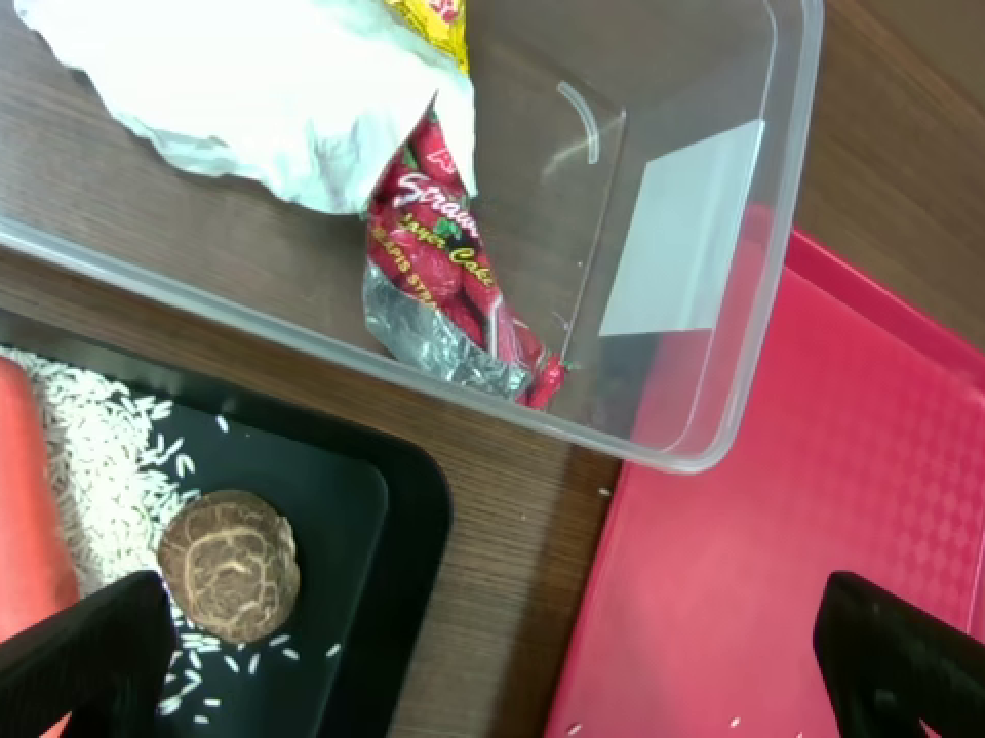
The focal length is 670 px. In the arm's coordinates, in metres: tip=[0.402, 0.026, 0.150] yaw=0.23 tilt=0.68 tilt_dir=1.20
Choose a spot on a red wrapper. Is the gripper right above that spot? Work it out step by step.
Red wrapper: pixel (438, 249)
Where the gripper would land: (311, 498)
Gap right in the image ≈ 0.028 m
Gap up in the image ≈ 0.082 m
Image right, in the arm's axes = (cos(yaw), sin(yaw)) = (cos(0.23), sin(0.23)) = (0.974, 0.228)
Image up, in the arm's axes = (-sin(yaw), cos(yaw)) = (-0.228, 0.974)
Move = gap right × image right + gap up × image up = 0.028 × (0.974, 0.228) + 0.082 × (-0.228, 0.974) = (0.009, 0.086) m
Goal = tip + move = (0.402, 0.026) + (0.009, 0.086) = (0.411, 0.112) m
Distance to move = √(0.009² + 0.086²) = 0.086 m
Lined up (within 0.02 m)? 0.086 ≥ 0.02, so no
